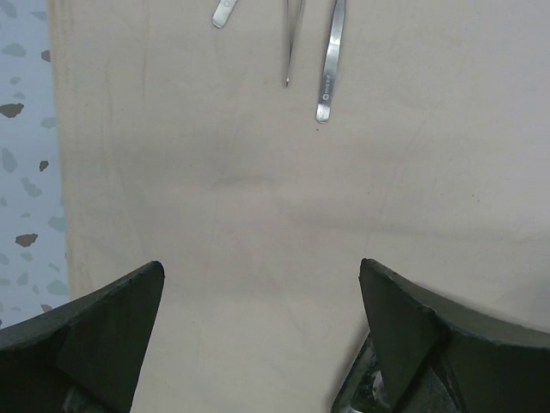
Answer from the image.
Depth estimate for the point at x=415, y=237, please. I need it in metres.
0.296 metres.
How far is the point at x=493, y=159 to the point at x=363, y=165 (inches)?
4.4 inches.
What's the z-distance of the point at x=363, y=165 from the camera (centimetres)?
28.2 centimetres.
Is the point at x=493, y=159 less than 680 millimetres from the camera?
Yes.
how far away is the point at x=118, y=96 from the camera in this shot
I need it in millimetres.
263 millimetres.
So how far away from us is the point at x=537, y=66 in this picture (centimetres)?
27.0 centimetres.
